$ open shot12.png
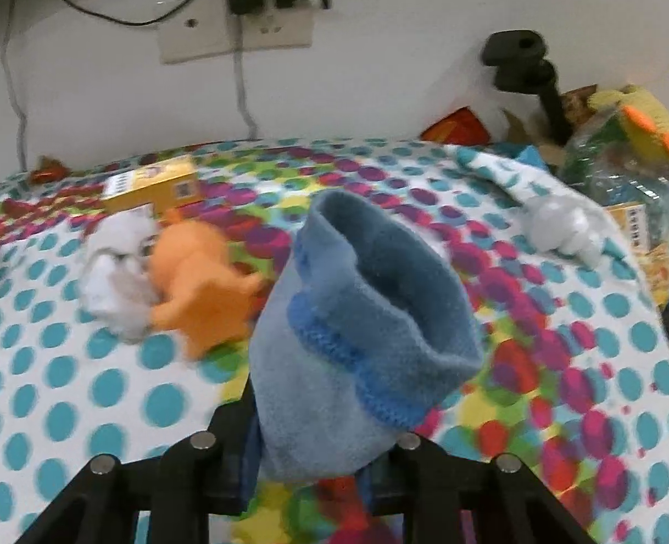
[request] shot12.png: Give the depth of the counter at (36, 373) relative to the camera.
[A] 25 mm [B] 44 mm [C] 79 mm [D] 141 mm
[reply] D
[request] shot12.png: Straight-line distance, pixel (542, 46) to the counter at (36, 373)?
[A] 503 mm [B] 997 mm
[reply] A
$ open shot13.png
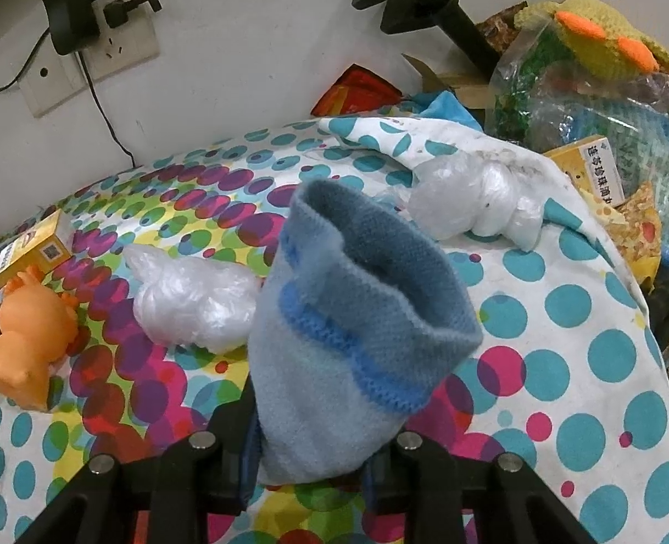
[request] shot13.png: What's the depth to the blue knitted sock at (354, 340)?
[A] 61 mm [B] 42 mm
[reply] A
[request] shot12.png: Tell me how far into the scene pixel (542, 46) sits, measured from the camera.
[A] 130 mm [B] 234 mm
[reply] B
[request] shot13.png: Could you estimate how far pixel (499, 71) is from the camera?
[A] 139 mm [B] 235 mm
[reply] B
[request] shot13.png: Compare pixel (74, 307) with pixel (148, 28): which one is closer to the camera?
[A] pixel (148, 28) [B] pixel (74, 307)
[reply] B
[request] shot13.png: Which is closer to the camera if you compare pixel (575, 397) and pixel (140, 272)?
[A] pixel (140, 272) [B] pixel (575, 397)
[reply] B
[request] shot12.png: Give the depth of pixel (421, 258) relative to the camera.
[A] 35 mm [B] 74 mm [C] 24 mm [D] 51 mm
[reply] B
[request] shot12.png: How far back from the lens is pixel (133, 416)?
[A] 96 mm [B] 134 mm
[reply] B
